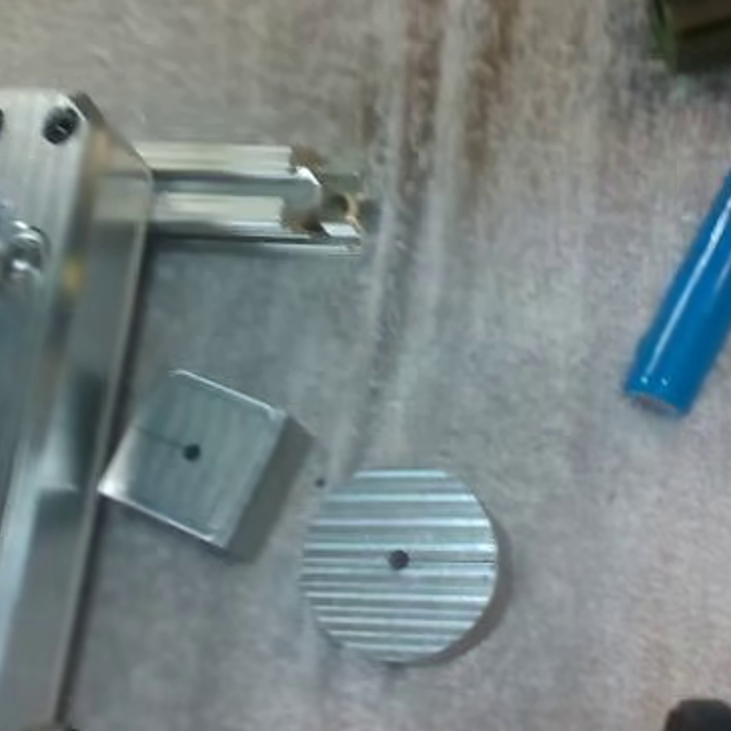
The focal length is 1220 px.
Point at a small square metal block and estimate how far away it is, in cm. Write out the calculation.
Location: (207, 457)
Edges: (130, 422), (282, 498)
Span in the image = √((282 − 130)² + (498 − 422)²) = 170 px
Real span ≈ 4.6 cm
Distance from the camera = focal length × real span / span in the image = 1220 × 4.6 / 170 = 33.0 cm
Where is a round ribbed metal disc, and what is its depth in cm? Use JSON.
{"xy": [401, 561], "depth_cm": 29.8}
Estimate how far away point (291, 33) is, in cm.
37.5
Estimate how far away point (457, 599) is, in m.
0.293
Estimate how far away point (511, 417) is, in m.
0.328
